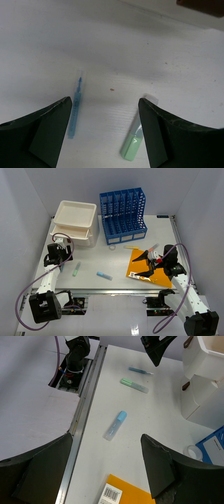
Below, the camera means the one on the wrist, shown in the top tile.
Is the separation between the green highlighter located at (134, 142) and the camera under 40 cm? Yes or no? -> Yes
